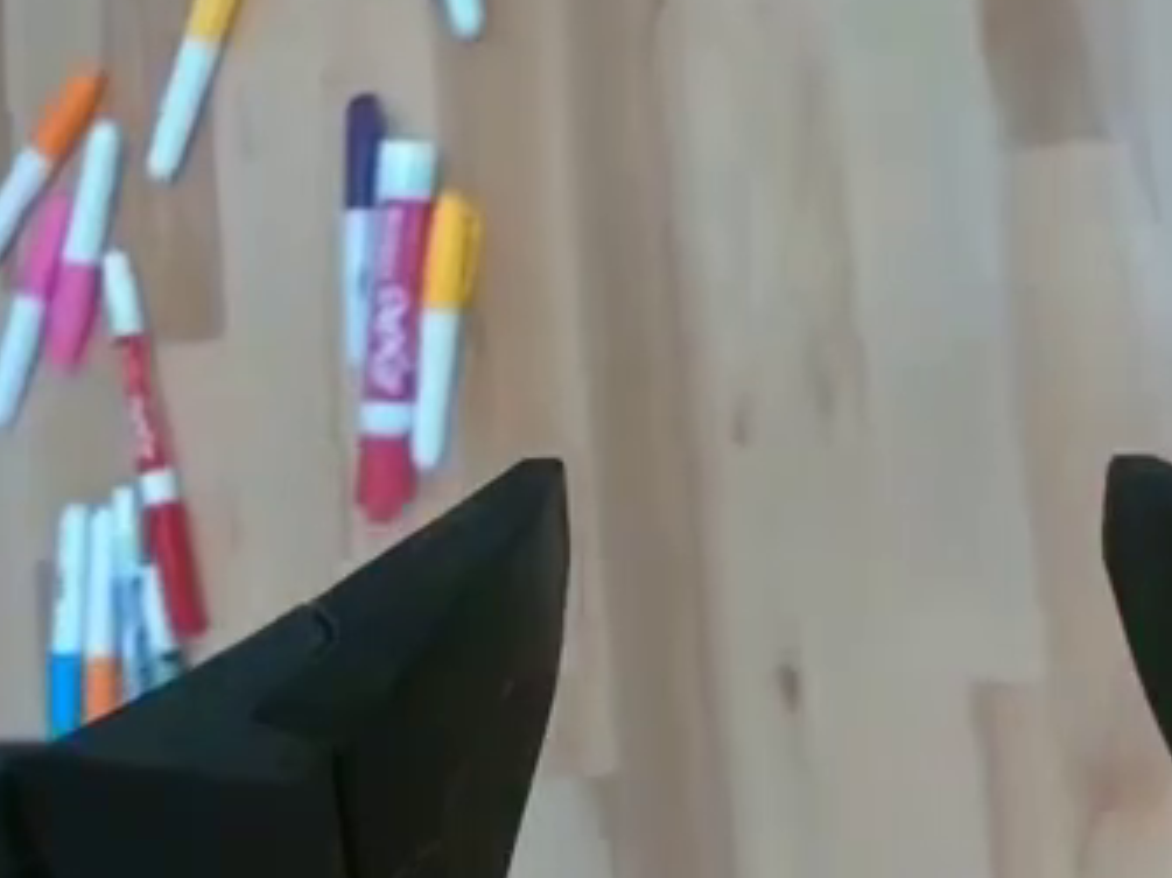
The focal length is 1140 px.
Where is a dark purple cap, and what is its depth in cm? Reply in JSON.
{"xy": [362, 117], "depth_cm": 37.4}
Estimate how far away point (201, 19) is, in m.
0.388
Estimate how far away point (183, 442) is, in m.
0.394
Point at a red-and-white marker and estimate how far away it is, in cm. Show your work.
Pixel: (120, 292)
Edge pixels: (115, 249), (187, 638)
Apparent size = sqrt((187 - 115)^2 + (638 - 249)^2) = 396 px
True size: about 13.7 cm
Depth = focal length * true size / apparent size = 1140 * 13.7 / 396 = 39.4 cm
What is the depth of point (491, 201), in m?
0.366
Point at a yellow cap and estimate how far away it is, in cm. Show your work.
Pixel: (456, 225)
Edge pixels: (445, 305), (459, 194)
Apparent size = sqrt((459 - 445)^2 + (305 - 194)^2) = 112 px
True size: about 3.5 cm
Depth = focal length * true size / apparent size = 1140 * 3.5 / 112 = 35.6 cm
